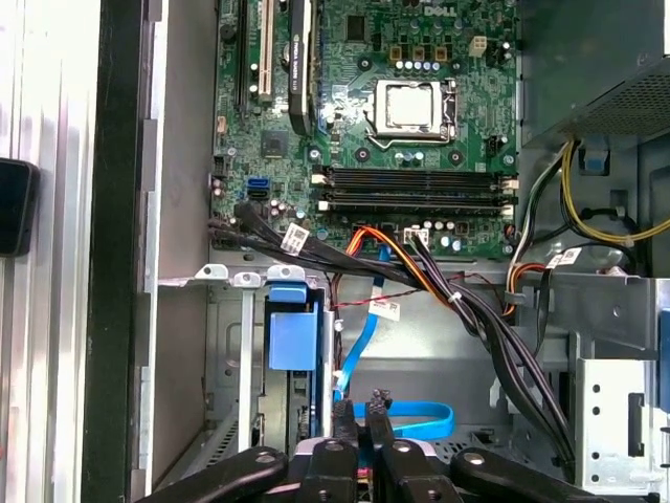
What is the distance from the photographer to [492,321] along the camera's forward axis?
0.859 feet

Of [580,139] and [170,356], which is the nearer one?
[170,356]

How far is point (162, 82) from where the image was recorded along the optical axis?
0.183 meters

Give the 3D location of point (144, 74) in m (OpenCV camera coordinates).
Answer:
(-0.082, -0.079, 0.179)

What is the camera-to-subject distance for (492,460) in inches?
4.35

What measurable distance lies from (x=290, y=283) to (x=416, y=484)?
0.115 metres

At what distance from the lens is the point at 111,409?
0.172 metres

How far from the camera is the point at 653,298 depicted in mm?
189

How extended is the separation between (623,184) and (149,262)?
1.204 feet

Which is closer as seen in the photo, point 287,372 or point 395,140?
point 287,372

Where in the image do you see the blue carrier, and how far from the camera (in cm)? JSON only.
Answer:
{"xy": [291, 337], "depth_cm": 19.0}

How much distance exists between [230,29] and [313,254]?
204 millimetres

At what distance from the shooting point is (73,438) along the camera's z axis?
0.347 meters

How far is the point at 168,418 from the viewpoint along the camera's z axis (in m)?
0.250

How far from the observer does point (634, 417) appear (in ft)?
0.608

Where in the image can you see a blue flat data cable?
(419, 424)

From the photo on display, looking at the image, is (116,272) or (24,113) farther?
(24,113)

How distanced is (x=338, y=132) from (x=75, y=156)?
0.739 ft

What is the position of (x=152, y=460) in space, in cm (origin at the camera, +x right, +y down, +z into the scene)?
(-7.9, 8.9, 18.0)
